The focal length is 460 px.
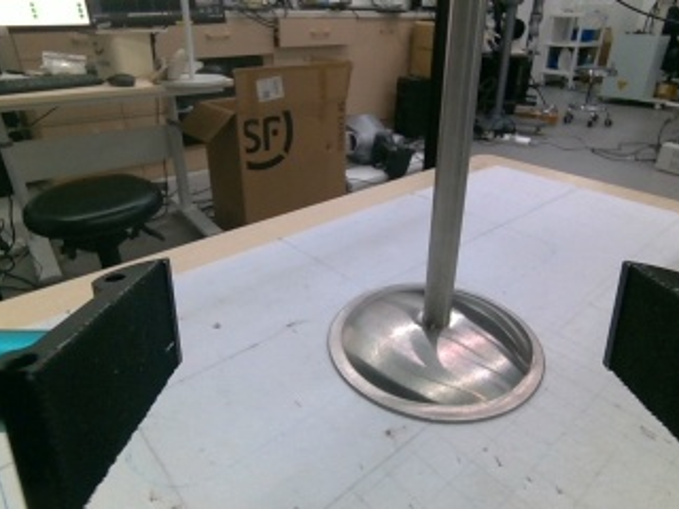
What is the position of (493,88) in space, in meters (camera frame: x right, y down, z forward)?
(1.227, -1.328, 3.644)

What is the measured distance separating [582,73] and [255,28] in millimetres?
3184

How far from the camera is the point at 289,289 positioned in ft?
1.300

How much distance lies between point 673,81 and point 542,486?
5035 millimetres

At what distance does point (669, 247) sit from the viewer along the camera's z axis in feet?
1.528

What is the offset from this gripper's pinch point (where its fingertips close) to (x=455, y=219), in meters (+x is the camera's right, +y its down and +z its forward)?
(0.060, -0.029, 0.170)

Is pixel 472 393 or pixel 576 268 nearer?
pixel 472 393

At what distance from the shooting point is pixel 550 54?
418.3 centimetres

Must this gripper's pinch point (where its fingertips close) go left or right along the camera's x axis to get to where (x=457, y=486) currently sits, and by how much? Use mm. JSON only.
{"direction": "right", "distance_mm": 48}

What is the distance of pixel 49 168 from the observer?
172.2 centimetres

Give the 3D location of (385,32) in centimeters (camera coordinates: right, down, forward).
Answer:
(32.3, -156.8, 324.3)

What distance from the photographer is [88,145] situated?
177.7 centimetres

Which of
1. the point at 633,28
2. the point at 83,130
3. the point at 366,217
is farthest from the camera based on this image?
the point at 633,28

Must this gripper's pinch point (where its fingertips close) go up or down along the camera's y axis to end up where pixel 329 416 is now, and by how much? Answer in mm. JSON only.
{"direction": "down", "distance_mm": 89}

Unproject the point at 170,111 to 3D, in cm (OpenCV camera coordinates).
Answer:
(-68.8, -58.5, 188.6)

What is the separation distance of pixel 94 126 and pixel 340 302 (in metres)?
2.064

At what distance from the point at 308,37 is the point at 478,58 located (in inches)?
114.55

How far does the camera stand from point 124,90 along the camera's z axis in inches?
55.10

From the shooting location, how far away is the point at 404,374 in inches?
11.76

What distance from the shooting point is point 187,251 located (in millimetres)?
465

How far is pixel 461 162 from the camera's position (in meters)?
0.265

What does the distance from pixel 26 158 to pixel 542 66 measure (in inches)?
164.54

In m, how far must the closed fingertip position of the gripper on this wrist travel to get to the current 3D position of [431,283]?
0.205

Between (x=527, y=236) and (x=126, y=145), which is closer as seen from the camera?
(x=527, y=236)

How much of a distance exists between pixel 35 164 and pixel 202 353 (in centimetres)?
174.7

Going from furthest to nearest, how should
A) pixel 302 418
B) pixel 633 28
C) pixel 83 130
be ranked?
pixel 633 28 → pixel 83 130 → pixel 302 418

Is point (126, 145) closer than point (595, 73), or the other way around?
point (126, 145)
